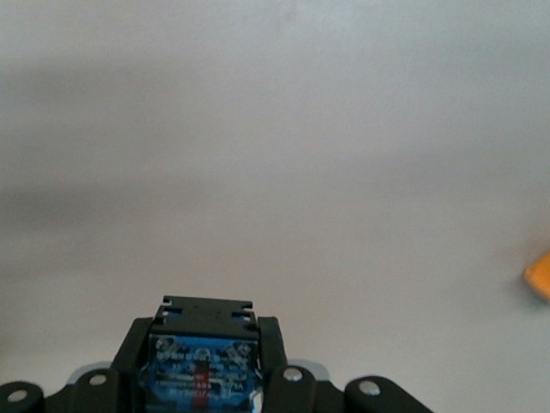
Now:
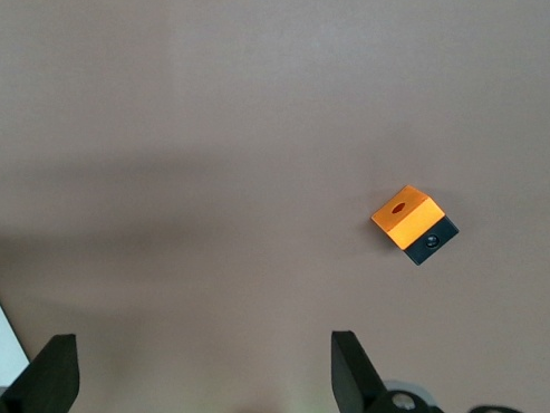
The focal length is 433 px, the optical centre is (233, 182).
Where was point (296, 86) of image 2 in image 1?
[459, 105]
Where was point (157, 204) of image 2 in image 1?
[249, 273]
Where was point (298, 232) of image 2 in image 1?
[433, 296]
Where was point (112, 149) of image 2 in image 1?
[185, 200]
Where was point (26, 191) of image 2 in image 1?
[50, 265]
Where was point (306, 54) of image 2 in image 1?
[479, 58]
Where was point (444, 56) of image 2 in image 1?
out of view
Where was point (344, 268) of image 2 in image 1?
[481, 333]
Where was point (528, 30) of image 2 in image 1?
out of view
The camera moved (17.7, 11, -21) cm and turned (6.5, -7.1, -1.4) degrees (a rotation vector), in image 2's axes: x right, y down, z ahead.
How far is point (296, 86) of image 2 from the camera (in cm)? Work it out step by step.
In image 1: (459, 105)
Lens distortion: small
Without the rotation = (459, 105) rotated by (-6.5, 7.1, 1.4) degrees = (530, 158)
Parallax in x = 530 - 296 = 234 px
Pixels from centre = 530 - 233 = 297 px
Depth = (focal length × move right - pixels from centre × move ahead) / parallax = (433 × 17.7 - 297 × (-21)) / 234 = (7664.1 - (-6237)) / 234 = 13901.1 / 234 = 59.4 cm
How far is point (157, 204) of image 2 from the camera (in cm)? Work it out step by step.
In image 1: (249, 273)
Lens distortion: small
Without the rotation = (249, 273) rotated by (-6.5, 7.1, 1.4) degrees = (302, 328)
Parallax in x = 302 - 157 = 145 px
Pixels from centre = 302 - 233 = 69 px
Depth = (focal length × move right - pixels from centre × move ahead) / parallax = (433 × 17.7 - 69 × (-21)) / 145 = (7664.1 - (-1449)) / 145 = 9113.1 / 145 = 62.8 cm
